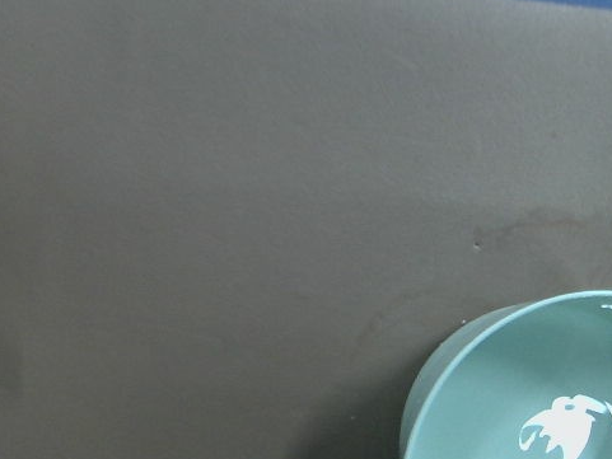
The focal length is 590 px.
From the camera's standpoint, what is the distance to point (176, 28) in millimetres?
207

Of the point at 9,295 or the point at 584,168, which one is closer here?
the point at 9,295

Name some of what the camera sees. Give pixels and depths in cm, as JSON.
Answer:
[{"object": "pale green bowl", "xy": [566, 438], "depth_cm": 21.5}]

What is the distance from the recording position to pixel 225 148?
20.9cm

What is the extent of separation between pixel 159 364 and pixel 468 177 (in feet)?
0.426

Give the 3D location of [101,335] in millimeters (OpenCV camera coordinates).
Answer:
(-72, 37, 205)

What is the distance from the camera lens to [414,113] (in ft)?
0.706

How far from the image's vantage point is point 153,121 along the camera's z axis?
0.206 metres

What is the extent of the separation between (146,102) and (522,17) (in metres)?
0.138

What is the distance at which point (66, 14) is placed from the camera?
7.99 inches

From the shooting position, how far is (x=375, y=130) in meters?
0.214

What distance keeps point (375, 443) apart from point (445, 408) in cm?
2.9

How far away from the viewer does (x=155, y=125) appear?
20.6cm

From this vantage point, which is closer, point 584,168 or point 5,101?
point 5,101

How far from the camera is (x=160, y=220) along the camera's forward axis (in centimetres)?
20.7

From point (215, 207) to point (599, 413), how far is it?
0.522 feet

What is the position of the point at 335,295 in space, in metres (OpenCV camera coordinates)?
(0.011, 0.024, 0.213)
